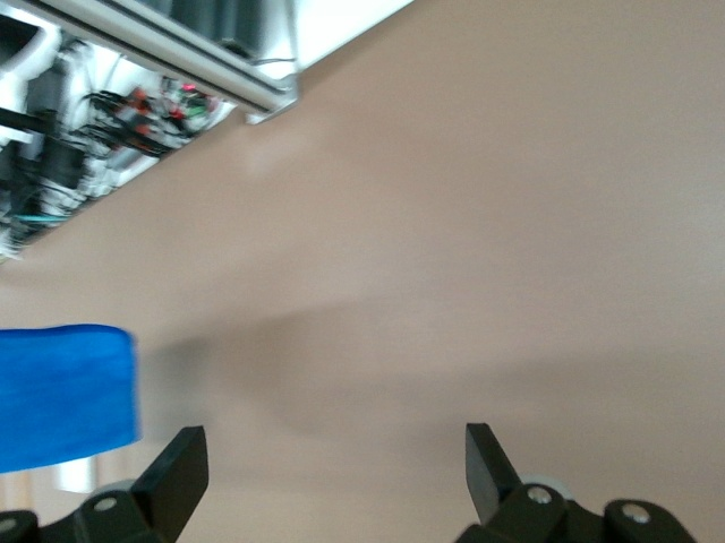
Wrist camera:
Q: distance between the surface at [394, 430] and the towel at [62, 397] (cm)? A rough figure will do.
33 centimeters
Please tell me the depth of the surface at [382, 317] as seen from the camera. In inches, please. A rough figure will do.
18 inches
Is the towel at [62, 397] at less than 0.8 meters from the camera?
yes
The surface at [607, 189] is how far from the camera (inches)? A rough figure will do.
14 inches
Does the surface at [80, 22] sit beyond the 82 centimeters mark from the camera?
no
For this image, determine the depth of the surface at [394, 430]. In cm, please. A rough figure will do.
45 centimeters
